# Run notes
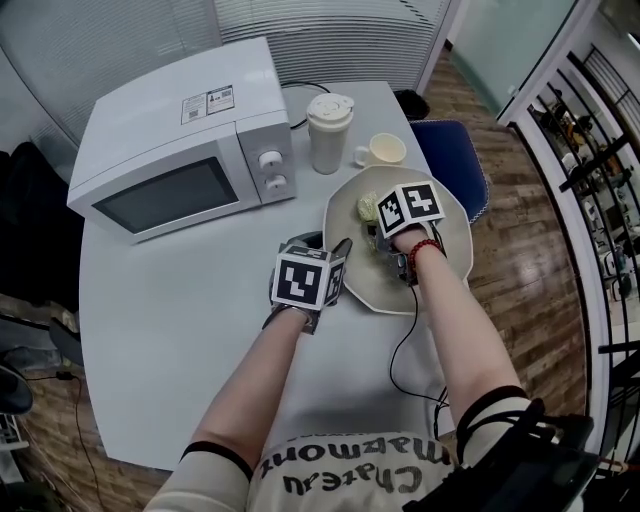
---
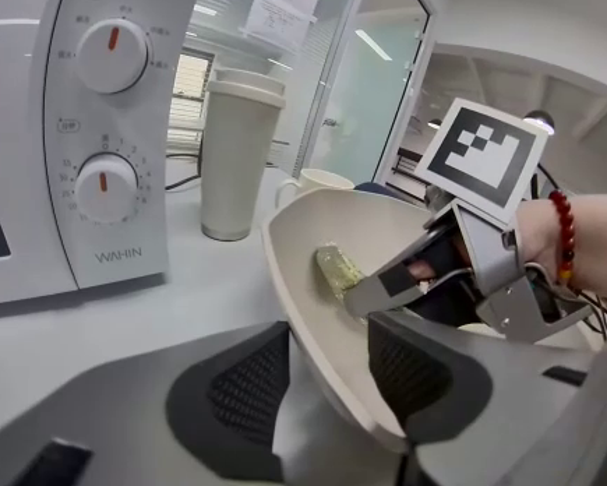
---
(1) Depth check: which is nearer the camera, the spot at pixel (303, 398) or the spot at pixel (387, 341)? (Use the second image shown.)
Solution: the spot at pixel (387, 341)
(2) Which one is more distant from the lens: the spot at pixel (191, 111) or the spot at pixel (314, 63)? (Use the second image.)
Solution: the spot at pixel (314, 63)
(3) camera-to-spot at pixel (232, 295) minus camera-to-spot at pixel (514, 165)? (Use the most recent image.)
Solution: 11.5 cm
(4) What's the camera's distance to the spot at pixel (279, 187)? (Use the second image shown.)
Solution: 27.7 cm
